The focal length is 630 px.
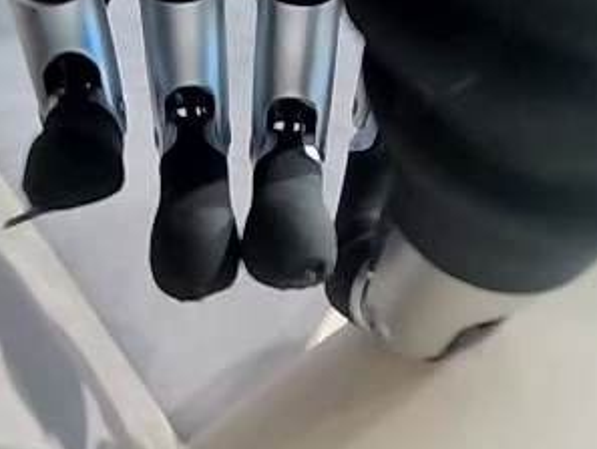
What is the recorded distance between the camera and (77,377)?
0.449ft

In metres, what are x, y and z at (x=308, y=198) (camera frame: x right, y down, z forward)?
(0.001, -0.005, 0.127)

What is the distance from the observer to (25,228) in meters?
0.212

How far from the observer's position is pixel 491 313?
0.361 ft

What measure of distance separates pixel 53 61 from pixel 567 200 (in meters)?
0.101

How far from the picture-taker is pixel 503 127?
2.78 inches

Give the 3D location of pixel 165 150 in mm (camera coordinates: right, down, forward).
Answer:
(-31, -17, 139)

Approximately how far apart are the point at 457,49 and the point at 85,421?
0.103 m

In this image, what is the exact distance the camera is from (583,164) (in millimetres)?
71

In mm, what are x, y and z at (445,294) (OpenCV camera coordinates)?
(24, 12, 107)

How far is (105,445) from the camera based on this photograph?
12.6 cm

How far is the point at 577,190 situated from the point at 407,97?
22 mm

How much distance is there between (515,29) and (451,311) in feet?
0.201

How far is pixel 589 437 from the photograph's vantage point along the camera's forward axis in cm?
11.7

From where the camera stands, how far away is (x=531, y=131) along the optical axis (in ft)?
0.228

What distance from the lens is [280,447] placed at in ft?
0.405
